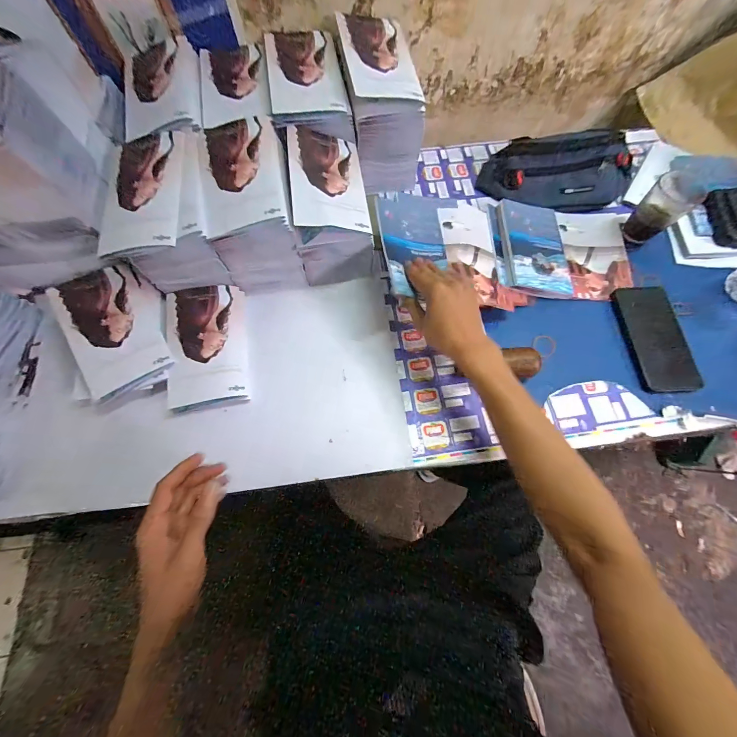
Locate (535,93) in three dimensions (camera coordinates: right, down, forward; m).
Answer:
(0.336, -0.553, 0.644)

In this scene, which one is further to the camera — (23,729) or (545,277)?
(23,729)

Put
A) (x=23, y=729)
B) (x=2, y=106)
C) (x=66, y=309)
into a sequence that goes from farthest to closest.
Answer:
(x=23, y=729)
(x=66, y=309)
(x=2, y=106)

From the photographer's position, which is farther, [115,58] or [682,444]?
[682,444]

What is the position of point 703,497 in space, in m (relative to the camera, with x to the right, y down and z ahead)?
(1.190, 0.458, 1.134)

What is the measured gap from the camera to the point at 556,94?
0.65 metres

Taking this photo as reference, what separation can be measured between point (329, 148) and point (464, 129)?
0.40 metres

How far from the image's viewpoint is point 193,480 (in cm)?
33.1

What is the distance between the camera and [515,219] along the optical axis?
1.766 ft

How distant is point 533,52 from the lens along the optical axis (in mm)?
582

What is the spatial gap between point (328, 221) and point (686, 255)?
59.5 centimetres

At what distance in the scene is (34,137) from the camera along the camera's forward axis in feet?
1.19

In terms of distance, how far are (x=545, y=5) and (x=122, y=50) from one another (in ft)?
2.21

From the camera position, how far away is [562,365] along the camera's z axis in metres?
0.48

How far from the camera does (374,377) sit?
469 mm

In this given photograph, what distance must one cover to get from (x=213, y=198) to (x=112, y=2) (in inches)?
12.22

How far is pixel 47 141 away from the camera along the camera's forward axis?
375 mm

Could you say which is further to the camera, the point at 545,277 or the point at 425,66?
the point at 425,66

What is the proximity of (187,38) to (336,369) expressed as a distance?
0.55 metres

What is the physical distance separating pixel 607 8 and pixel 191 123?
27.90 inches

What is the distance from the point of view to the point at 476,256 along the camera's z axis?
0.48 m

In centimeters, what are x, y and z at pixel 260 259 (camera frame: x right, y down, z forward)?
(-15.1, -15.2, 44.7)

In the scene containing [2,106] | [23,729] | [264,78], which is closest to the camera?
[2,106]
